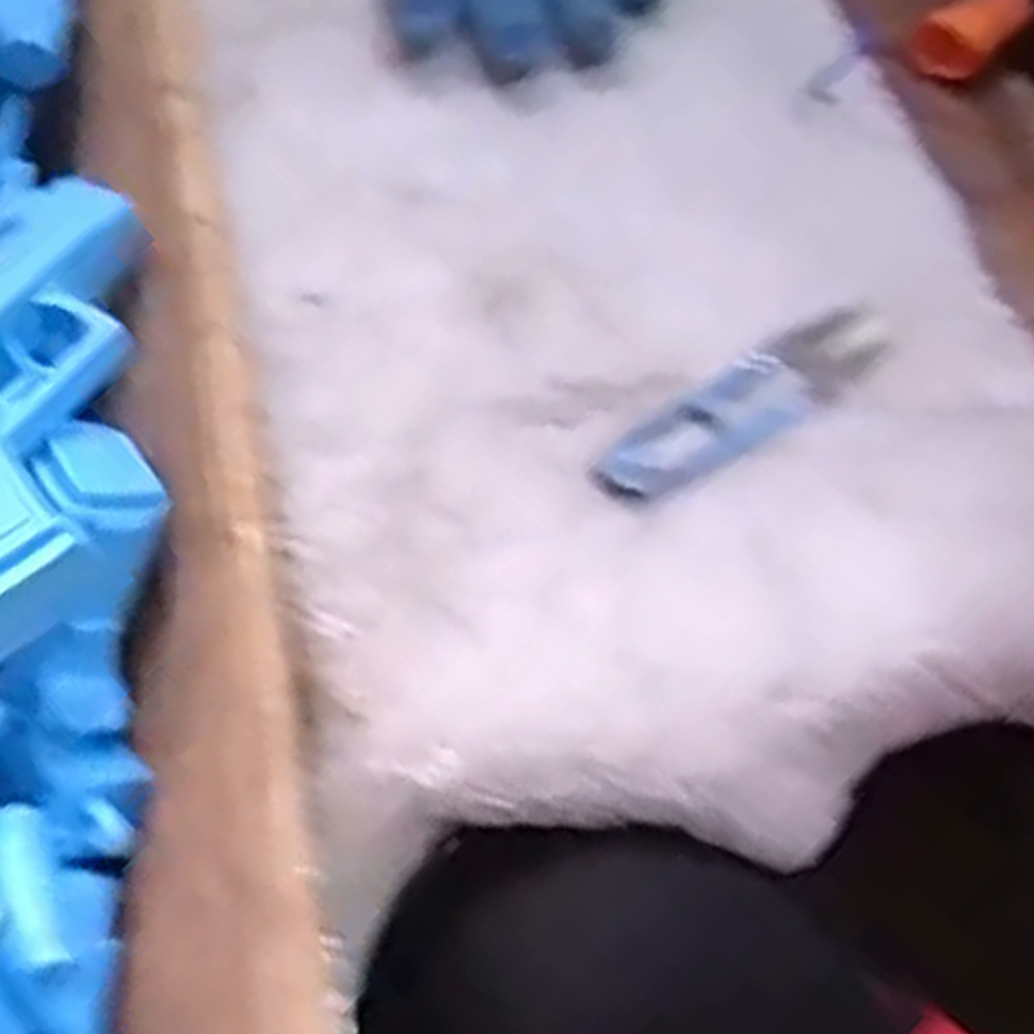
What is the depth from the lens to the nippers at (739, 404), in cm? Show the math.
Edges: (605, 492), (881, 323)
True span across the view ≈ 9.0 cm
Span in pixels = √((881 − 605)² + (492 − 323)²) = 324 px
Focal length ≈ 1510 px
Depth = focal length × true span / span in pixels = 1510 × 9.0 / 324 = 41.9 cm
